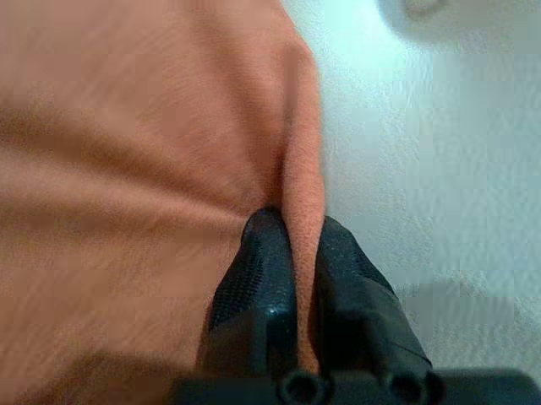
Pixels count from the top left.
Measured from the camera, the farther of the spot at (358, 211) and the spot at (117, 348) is the spot at (358, 211).
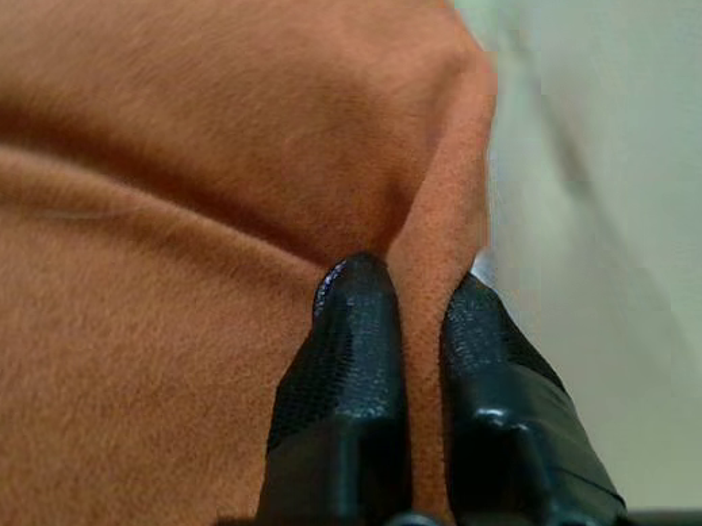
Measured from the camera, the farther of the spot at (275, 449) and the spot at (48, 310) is the spot at (48, 310).
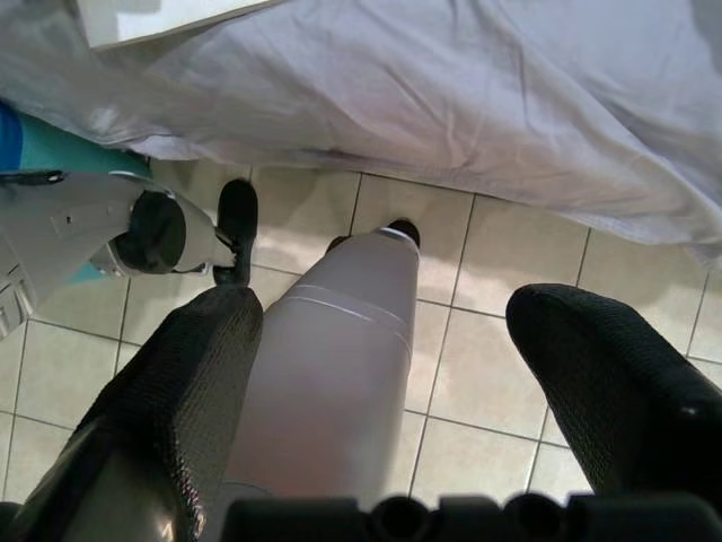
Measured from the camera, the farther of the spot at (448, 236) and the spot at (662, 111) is the spot at (448, 236).
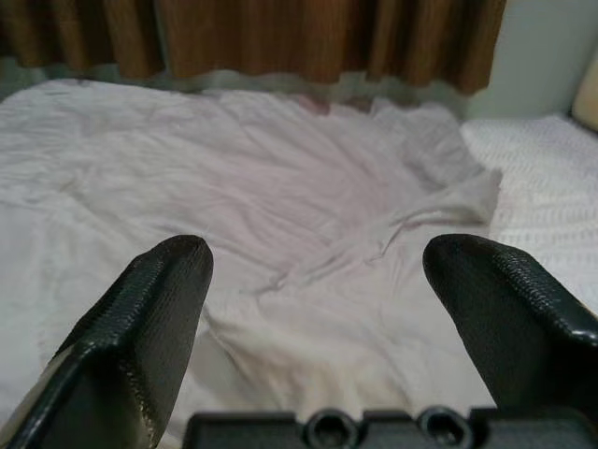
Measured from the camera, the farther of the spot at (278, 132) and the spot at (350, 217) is the spot at (278, 132).
